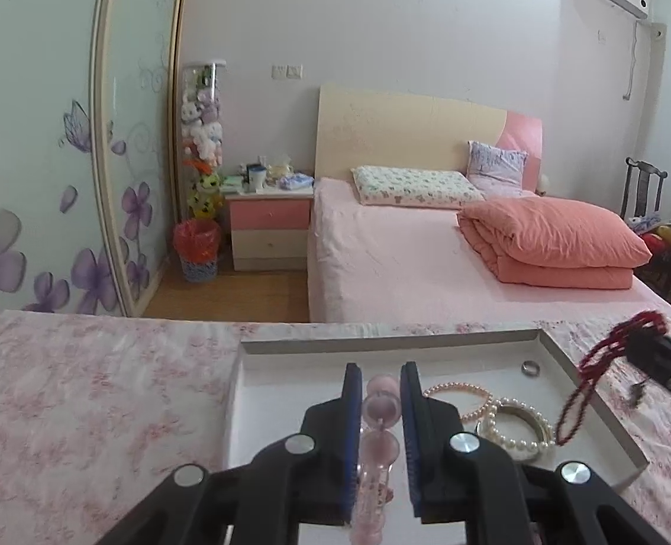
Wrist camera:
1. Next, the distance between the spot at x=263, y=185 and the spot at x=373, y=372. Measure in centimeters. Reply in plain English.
In the real scene, the spot at x=263, y=185 and the spot at x=373, y=372 are separated by 174.2 centimeters, point to point.
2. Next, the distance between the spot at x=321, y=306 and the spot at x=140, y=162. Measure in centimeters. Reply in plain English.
In the real scene, the spot at x=321, y=306 and the spot at x=140, y=162 are separated by 122.5 centimeters, point to point.
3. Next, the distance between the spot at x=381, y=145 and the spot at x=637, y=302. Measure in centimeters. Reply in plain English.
In the real scene, the spot at x=381, y=145 and the spot at x=637, y=302 are separated by 160.2 centimeters, point to point.
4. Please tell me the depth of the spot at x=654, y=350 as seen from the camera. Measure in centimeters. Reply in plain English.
The z-distance from the camera to the spot at x=654, y=350 is 11.5 centimeters.
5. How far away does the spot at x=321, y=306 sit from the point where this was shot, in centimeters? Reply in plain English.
The spot at x=321, y=306 appears at a camera distance of 116.2 centimeters.
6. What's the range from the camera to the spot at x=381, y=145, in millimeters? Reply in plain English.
The range from the camera to the spot at x=381, y=145 is 2050 millimeters.
